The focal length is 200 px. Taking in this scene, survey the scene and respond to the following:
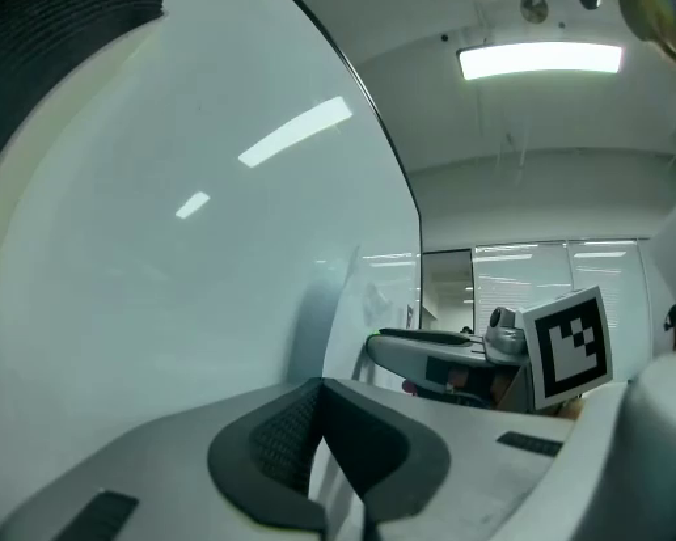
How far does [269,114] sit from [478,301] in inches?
104.75

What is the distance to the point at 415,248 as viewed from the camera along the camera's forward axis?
1.474 ft

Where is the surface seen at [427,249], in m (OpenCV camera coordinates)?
(1.207, -0.289, 2.559)

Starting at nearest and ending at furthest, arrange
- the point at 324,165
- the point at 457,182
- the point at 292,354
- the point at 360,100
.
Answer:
the point at 292,354
the point at 324,165
the point at 360,100
the point at 457,182

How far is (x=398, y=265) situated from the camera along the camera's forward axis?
294 millimetres

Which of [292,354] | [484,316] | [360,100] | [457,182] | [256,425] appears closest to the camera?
[256,425]

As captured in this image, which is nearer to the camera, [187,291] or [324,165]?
[187,291]

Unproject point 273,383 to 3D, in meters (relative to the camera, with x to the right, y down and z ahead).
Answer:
(-0.033, 0.058, 0.089)

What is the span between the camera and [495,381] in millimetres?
111

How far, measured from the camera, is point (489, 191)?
7.294 feet

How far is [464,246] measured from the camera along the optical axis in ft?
7.581

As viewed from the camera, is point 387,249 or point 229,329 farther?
point 387,249

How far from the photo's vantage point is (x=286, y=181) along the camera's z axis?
0.107 m

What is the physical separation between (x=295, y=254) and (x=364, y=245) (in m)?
0.091

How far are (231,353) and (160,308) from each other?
0.113 ft

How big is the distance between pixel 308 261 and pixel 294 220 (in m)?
0.026

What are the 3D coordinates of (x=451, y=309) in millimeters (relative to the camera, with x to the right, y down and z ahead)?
(1567, 524, 2513)

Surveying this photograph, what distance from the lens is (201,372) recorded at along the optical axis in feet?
0.197

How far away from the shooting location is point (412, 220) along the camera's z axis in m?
0.446

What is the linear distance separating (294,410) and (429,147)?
9.776ft

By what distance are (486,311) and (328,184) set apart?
2.614 m

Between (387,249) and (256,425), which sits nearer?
(256,425)

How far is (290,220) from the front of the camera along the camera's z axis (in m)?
0.108
